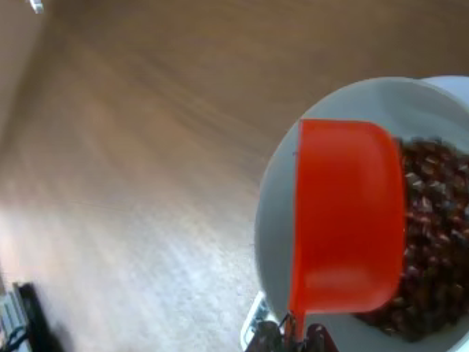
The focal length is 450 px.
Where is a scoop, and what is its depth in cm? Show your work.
Position in the image: (347, 259)
Edge pixels: (294, 227), (403, 233)
Apparent size = √((403 - 294)² + (233 - 227)²) = 109 px
True size ≈ 2.5 cm
Depth = focal length × true size / apparent size = 450 × 2.5 / 109 = 10.3 cm
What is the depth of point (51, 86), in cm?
69.2
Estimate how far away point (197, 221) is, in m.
0.387
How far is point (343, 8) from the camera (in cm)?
32.3
